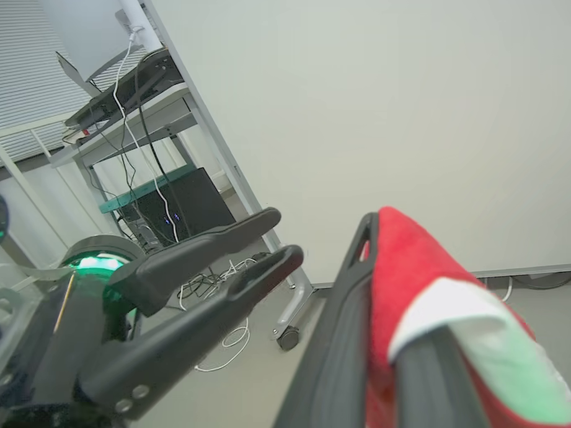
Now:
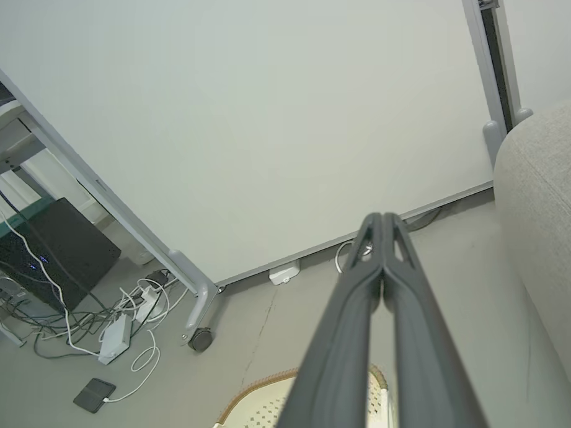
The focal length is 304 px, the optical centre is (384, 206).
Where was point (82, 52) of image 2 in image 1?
[247, 47]
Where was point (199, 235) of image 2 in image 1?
[309, 236]
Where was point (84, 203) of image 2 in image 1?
[216, 173]
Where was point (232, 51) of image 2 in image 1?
[388, 60]
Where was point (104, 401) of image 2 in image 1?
[195, 367]
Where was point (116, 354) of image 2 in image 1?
hidden
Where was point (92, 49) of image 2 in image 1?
[257, 44]
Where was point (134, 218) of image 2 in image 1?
[257, 207]
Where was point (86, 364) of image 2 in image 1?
hidden
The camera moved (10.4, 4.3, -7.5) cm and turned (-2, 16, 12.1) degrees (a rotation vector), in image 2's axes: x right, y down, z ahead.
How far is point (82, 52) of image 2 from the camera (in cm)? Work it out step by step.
Match in image 1: (247, 47)
Lens distortion: too large to triangulate
Depth ≈ 60.0 cm
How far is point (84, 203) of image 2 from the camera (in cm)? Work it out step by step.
Match in image 1: (216, 173)
Lens distortion: too large to triangulate
Depth ≈ 211.0 cm
